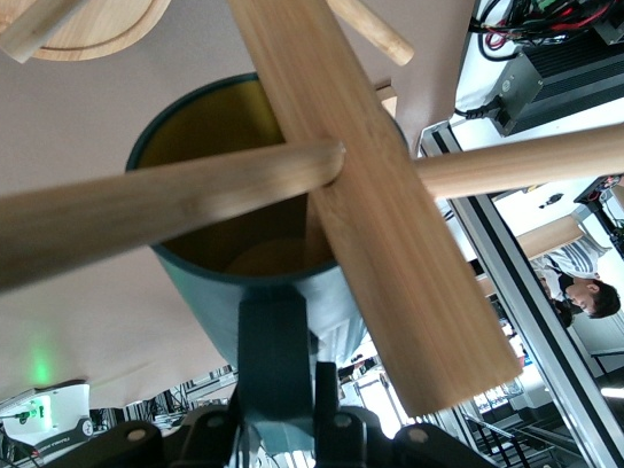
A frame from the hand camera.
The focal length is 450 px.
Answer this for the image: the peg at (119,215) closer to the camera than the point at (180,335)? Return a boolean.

true

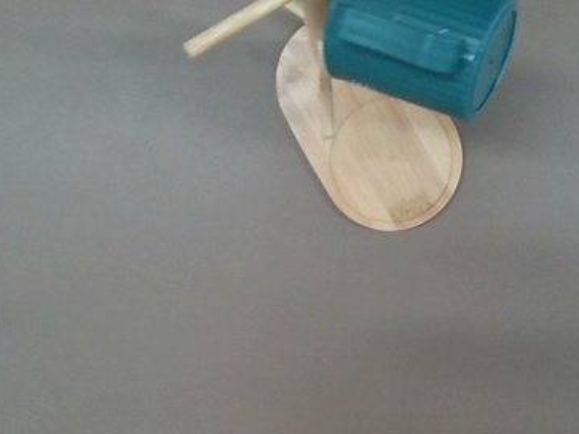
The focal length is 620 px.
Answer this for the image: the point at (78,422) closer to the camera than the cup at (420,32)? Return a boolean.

false

